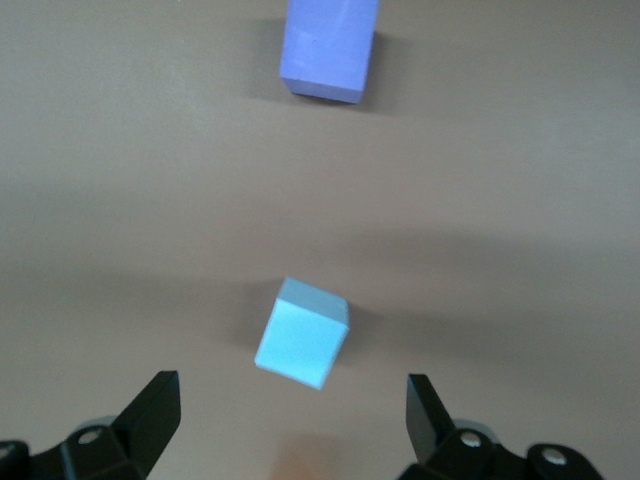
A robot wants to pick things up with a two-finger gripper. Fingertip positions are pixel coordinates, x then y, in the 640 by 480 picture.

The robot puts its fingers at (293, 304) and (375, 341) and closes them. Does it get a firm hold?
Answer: No

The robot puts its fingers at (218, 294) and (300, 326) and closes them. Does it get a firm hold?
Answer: No

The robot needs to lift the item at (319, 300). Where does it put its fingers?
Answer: [[259, 312], [346, 345]]

